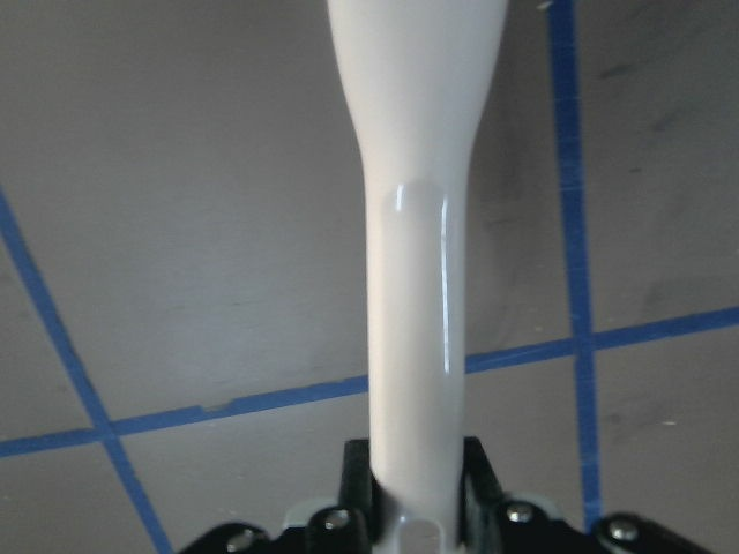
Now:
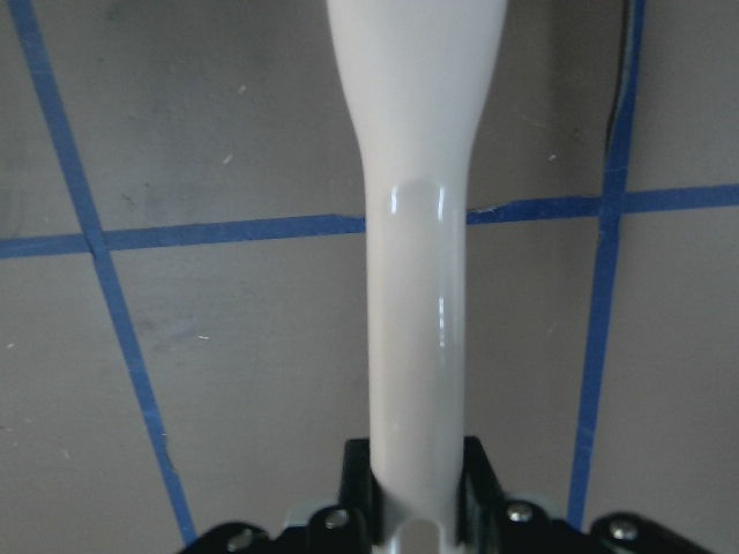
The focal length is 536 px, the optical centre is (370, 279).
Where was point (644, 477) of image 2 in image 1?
out of view
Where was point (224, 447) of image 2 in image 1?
hidden
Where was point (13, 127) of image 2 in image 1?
[527, 244]
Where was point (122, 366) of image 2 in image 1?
[577, 460]
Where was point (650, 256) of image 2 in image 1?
out of view
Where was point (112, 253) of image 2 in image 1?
[597, 352]
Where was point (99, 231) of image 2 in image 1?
[590, 332]
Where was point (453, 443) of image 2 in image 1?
moved
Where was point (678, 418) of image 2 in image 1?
out of view
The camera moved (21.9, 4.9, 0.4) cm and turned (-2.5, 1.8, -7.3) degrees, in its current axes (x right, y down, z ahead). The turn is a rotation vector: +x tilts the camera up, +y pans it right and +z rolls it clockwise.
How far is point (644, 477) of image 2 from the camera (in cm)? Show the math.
Match in image 1: out of view, so can't triangulate
Estimated depth ≈ 30.1 cm
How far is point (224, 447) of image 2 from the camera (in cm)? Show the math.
Match in image 1: hidden, so can't triangulate
Estimated depth ≈ 30.6 cm
